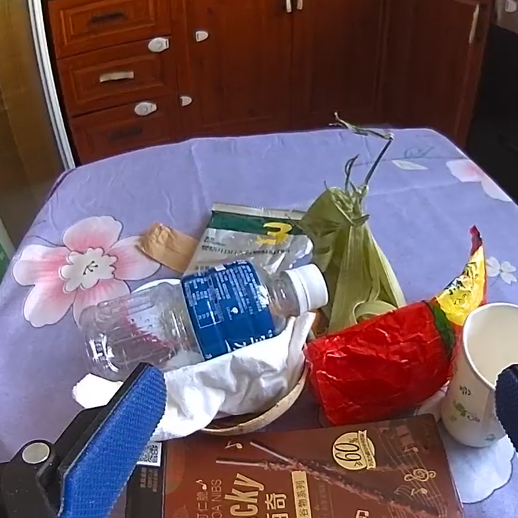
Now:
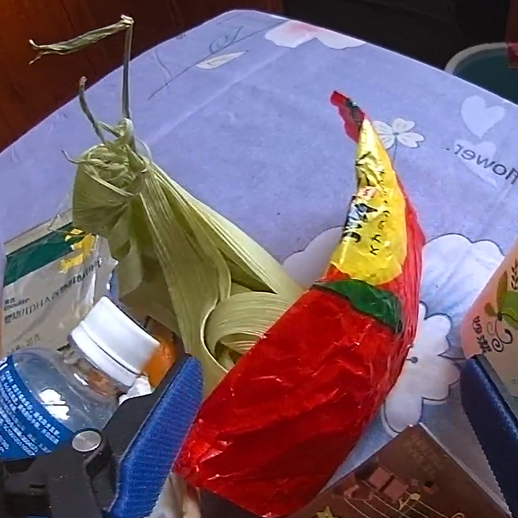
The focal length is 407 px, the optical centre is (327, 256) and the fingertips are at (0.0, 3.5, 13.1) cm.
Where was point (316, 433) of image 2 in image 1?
[385, 379]
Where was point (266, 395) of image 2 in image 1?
[376, 340]
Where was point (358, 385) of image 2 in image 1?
[417, 365]
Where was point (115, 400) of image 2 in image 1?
[286, 317]
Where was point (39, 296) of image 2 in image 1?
[234, 247]
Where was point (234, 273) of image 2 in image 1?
[381, 293]
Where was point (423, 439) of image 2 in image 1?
[433, 424]
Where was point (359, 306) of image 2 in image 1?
[437, 324]
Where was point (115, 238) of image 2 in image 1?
[321, 242]
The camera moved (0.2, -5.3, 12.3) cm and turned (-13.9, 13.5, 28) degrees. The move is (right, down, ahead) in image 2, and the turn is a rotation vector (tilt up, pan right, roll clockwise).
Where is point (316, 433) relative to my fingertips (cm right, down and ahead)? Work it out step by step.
In image 1: (385, 379)
Lens distortion: large, but it has little effect on this depth
Without the rotation = (385, 379) rotated by (13.9, -13.5, -28) degrees = (317, 262)
Shift in y = 262 − 433 = -171 px
Pixels from centre = 262 − 256 = 6 px
Depth = (focal length × move down − pixels from centre × move ahead) / shift = (407 × (-5.3) − 6 × 12.3) / (-171) = (-2157.1 − 73.8) / (-171) = -2230.9 / (-171) = 13.0 cm
Right of the camera ≈ -0.4 cm
Down from the camera ≈ 6.1 cm
From the fingertips = (right, down, depth) − fingertips = (-0.4, 6.1, 13.0) − (0.0, 3.5, 13.1) = (-0.4, 2.6, -0.1) cm
Between the fingers? no
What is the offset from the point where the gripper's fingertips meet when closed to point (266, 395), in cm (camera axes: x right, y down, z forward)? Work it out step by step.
In image 1: (376, 340)
Lens distortion: small
Without the rotation = (376, 340) rotated by (13.9, -13.5, -28) degrees = (292, 234)
Shift in y = 234 − 395 = -161 px
Pixels from centre = 234 − 256 = -22 px
Depth = (focal length × move down − pixels from centre × move ahead) / shift = (407 × (-5.3) − (-22) × 12.3) / (-161) = (-2157.1 − (-270.6)) / (-161) = -1886.5 / (-161) = 11.7 cm
Right of the camera ≈ -1.8 cm
Down from the camera ≈ 4.2 cm
From the fingertips = (right, down, depth) − fingertips = (-1.8, 4.2, 11.7) − (0.0, 3.5, 13.1) = (-1.8, 0.7, -1.4) cm
Between the fingers? yes
